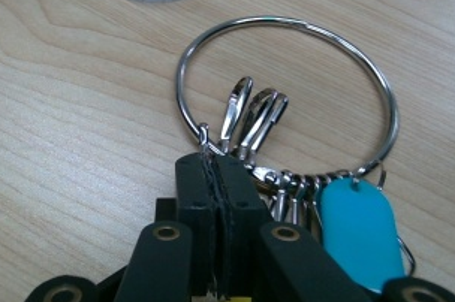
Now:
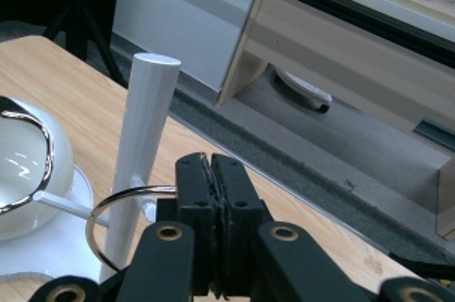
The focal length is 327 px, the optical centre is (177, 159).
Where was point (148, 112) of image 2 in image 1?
out of view
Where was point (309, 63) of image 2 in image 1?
out of view
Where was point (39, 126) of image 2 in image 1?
out of view
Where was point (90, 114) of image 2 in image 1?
out of view
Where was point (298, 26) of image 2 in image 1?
out of view
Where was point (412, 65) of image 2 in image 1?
out of view
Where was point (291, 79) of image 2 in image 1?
out of view
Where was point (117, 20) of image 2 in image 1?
out of view
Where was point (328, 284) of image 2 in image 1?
on the gripper
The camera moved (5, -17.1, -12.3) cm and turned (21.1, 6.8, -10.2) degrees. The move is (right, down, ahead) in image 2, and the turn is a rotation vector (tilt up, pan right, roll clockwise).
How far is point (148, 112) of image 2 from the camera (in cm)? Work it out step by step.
Match in image 1: out of view, so can't triangulate
Estimated depth ≈ 14.3 cm
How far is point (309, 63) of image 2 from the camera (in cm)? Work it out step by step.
Match in image 1: out of view, so can't triangulate
Estimated depth ≈ 136.4 cm
